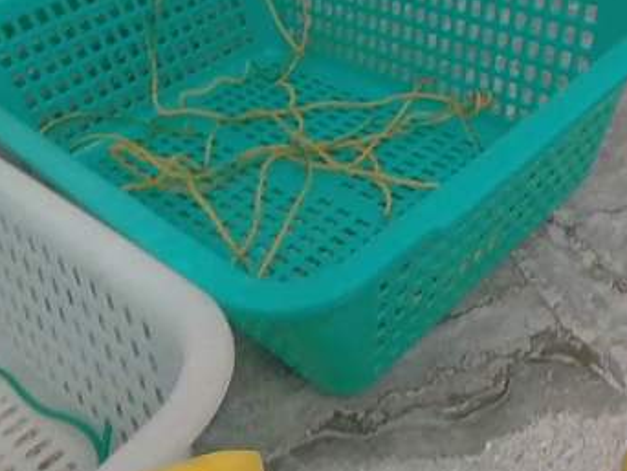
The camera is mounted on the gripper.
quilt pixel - not in this picture
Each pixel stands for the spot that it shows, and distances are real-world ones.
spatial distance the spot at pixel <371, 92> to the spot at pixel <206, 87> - 12.2 cm
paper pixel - paper not visible
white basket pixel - <39, 312>
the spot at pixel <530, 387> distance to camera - 29.4 cm
